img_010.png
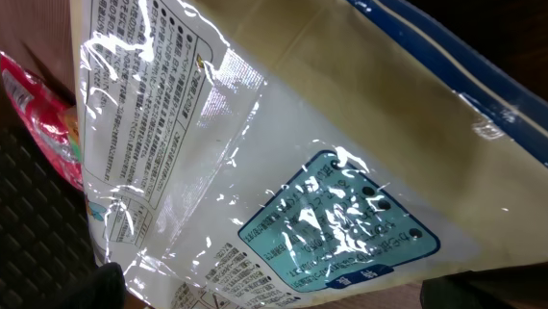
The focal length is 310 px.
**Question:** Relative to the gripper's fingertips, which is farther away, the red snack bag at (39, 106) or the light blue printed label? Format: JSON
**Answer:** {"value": "red snack bag"}

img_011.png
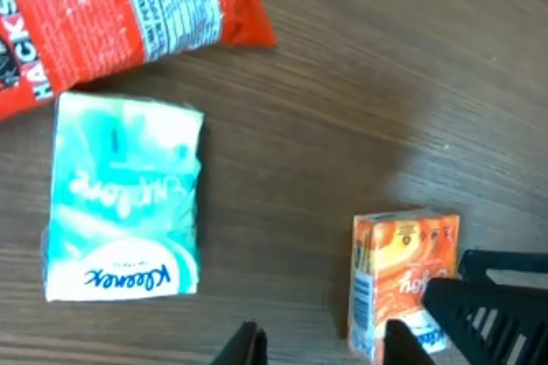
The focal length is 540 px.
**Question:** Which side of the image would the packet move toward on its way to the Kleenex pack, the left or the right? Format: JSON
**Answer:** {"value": "left"}

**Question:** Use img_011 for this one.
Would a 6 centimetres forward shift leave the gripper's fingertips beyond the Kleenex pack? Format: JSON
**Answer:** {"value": false}

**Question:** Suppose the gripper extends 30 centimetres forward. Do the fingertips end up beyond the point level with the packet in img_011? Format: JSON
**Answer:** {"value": true}

